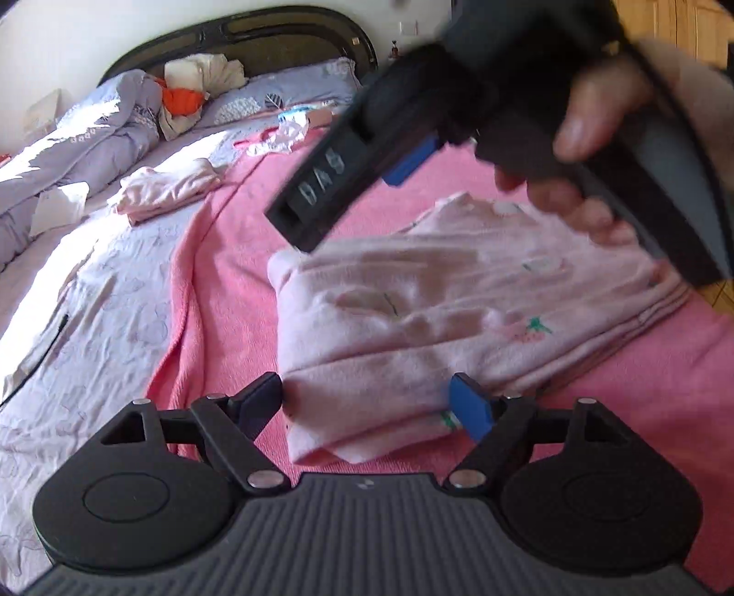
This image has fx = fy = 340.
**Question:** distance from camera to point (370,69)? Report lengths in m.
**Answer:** I'd say 1.384 meters.

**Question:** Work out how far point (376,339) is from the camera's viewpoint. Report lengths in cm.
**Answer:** Estimated at 15.9 centimeters.

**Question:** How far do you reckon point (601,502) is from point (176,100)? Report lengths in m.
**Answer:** It's about 1.550 meters.

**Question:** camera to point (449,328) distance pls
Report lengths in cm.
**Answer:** Roughly 18.2 centimeters.

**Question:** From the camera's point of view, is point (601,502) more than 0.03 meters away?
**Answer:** yep

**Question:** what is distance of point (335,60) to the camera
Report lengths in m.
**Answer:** Estimated at 1.257 meters.

